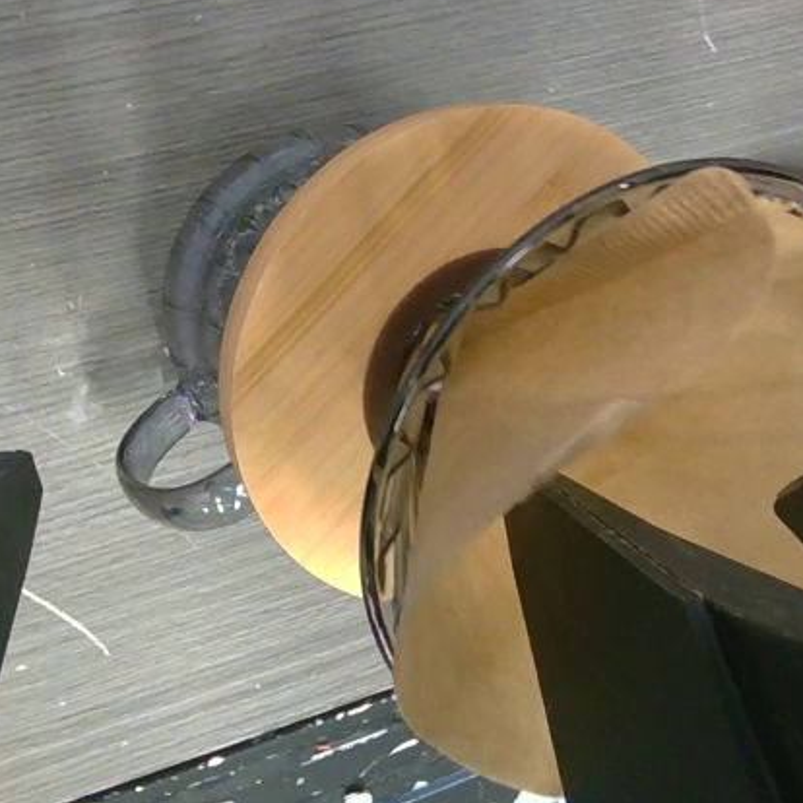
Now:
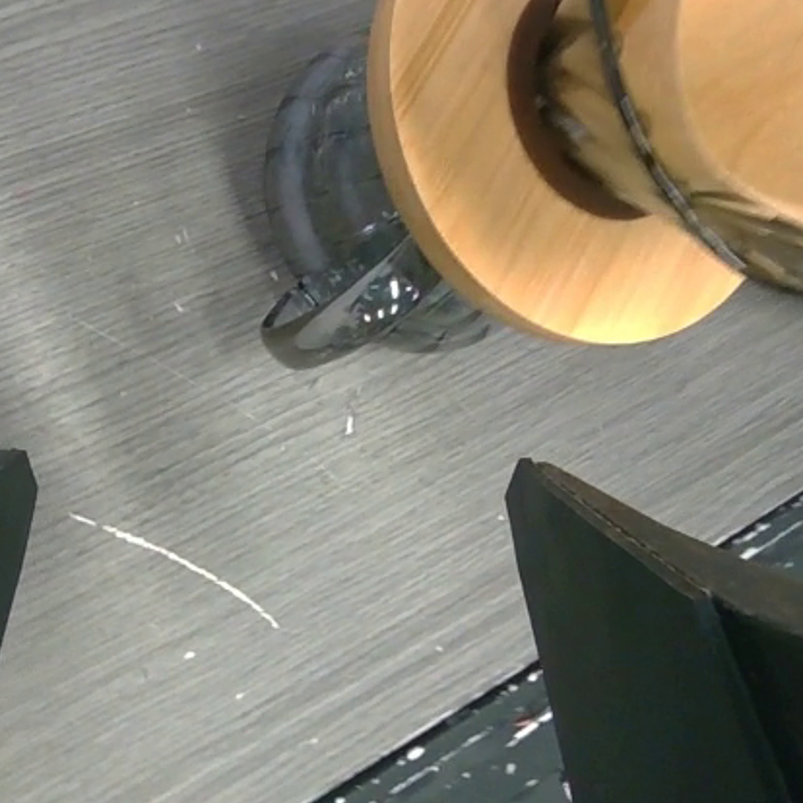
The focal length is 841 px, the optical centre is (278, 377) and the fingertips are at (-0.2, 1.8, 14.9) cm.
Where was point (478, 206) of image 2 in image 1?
[304, 482]
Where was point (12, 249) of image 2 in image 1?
out of view
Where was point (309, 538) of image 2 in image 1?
[153, 586]
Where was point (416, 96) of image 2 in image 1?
[260, 378]
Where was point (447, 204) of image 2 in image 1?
[270, 482]
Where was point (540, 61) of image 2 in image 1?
[404, 361]
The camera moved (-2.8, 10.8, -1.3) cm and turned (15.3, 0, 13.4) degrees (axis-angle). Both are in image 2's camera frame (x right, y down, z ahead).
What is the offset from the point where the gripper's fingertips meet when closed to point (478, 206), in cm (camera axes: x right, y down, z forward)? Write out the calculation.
Match in image 1: (304, 482)
Lens distortion: small
Without the rotation = (304, 482) rotated by (-15.3, 0, -13.4) degrees = (359, 712)
Parallax in y = 712 - 206 = 506 px
Pixels from centre = 712 - 377 = 335 px
Depth = (focal length × move down - pixels from centre × move ahead) / parallax = (841 × 10.8 - 335 × (-1.3)) / 506 = (9082.8 - (-435.5)) / 506 = 9518.3 / 506 = 18.8 cm
Right of the camera = (x - centre x) × depth / focal length = (478 - 278) × 18.8 / 841 = 4.5 cm
Down from the camera = (y - centre y) × depth / focal length = (206 - 377) × 18.8 / 841 = -3.8 cm
From the fingertips = (right, down, depth) - fingertips = (4.5, -3.8, 18.8) - (-0.2, 1.8, 14.9) = (4.7, -5.6, 3.9) cm
Would closing now pinch that exact spot? no
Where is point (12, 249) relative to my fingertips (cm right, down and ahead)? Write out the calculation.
Match in image 1: out of view, so can't triangulate
Depth by eye ≈ 25.4 cm
Right of the camera = (x - centre x) × depth / focal length = (12 - 278) × 25.4 / 841 = -8.0 cm
Down from the camera = (y - centre y) × depth / focal length = (249 - 377) × 25.4 / 841 = -3.9 cm
From the fingertips = (right, down, depth) - fingertips = (-8.0, -3.9, 25.4) - (-0.2, 1.8, 14.9) = (-7.8, -5.7, 10.5) cm
Would closing now pinch that exact spot? no
